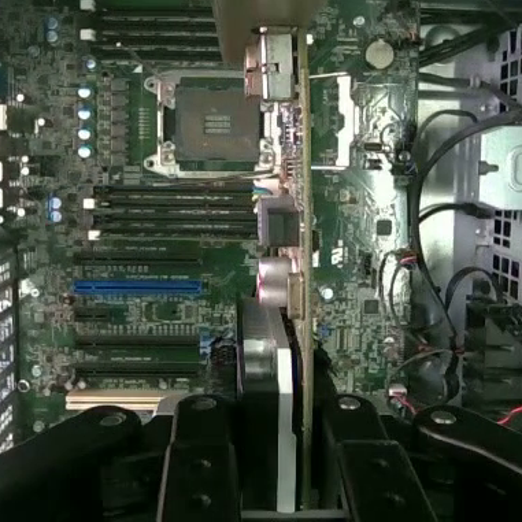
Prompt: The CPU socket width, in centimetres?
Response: I'd say 7.5 cm.

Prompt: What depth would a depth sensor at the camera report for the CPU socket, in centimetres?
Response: I'd say 38.0 cm.

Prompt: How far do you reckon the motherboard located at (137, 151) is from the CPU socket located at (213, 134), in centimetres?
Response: It comes to 5.4 cm.

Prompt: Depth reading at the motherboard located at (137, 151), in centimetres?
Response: It's about 38.1 cm away.

